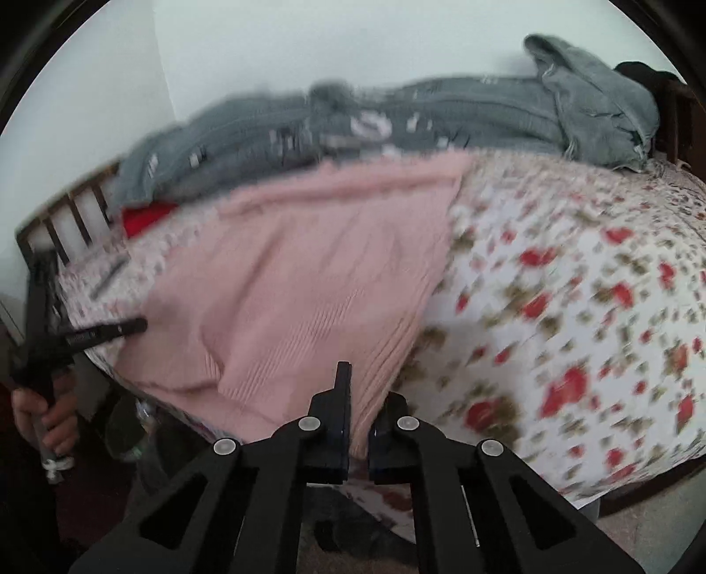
> Calculate the distance from point <276, 145> to point <562, 376>. I need it in cm. Format: JSON
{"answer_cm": 72.6}
> Please report the distance between the lens and point <327, 302>. I need it in cm. Format: JSON
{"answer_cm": 18.2}
> Which of these two is further from the camera: point <519, 169>, point <562, 376>? Format: JSON
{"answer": "point <519, 169>"}
> Measure how much further back point <276, 145> is relative to point <401, 289>. I need it in cm. Format: JSON
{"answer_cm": 42.7}
